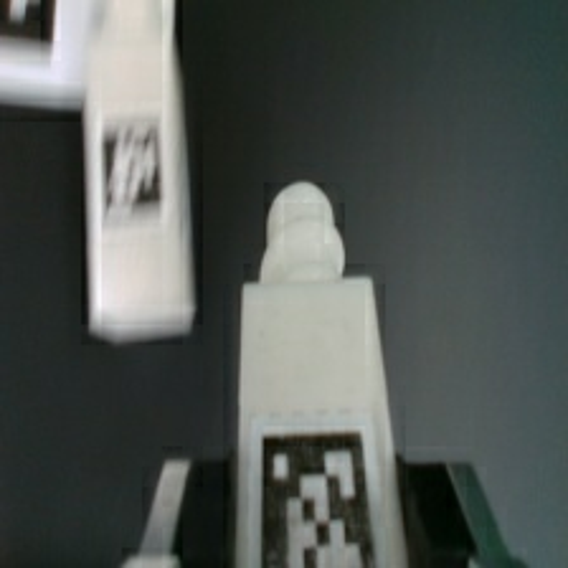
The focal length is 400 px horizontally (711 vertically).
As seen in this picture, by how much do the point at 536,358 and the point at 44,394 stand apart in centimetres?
22.4

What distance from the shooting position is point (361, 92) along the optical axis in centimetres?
20.2

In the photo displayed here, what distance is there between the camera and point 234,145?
19.1 centimetres

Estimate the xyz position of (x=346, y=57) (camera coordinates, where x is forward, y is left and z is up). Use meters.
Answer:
(0.204, -0.030, 0.064)

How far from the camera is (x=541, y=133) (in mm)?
214

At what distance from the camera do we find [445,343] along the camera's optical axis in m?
0.189

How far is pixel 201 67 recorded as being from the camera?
0.634ft

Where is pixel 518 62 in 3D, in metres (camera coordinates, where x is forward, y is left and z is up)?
(0.217, -0.124, 0.066)

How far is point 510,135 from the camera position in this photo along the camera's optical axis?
8.26 inches

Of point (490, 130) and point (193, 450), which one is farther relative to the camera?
point (490, 130)

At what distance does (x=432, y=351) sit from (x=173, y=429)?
118 mm

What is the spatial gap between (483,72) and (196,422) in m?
0.175

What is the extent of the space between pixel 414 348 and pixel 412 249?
0.027 m

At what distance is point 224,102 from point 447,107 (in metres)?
0.112

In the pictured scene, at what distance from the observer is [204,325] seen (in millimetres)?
178

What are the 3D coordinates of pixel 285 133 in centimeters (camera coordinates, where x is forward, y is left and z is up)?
(19.5, 0.1, 4.0)

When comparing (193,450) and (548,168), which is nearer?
(193,450)

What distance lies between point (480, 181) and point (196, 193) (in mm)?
141

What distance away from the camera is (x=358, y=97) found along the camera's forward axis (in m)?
0.202

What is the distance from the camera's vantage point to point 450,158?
201mm
